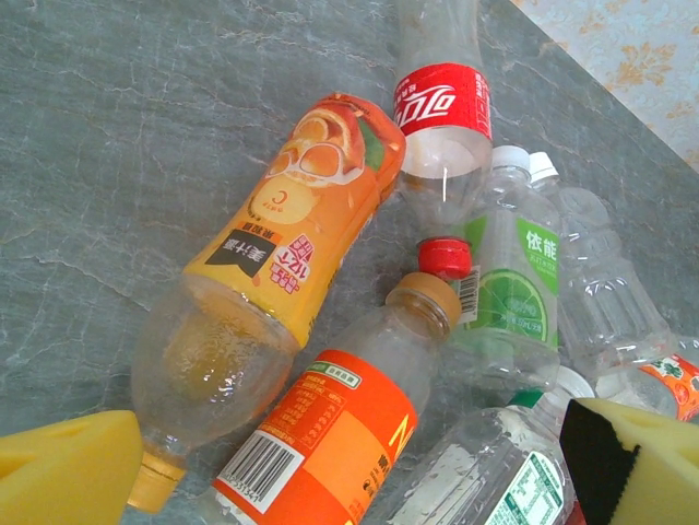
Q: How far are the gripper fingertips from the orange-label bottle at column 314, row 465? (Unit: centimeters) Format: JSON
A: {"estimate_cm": 8}
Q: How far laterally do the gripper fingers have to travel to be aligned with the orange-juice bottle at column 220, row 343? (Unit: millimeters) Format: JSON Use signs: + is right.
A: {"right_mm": -48}
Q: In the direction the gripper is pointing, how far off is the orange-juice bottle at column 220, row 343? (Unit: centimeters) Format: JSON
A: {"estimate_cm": 6}
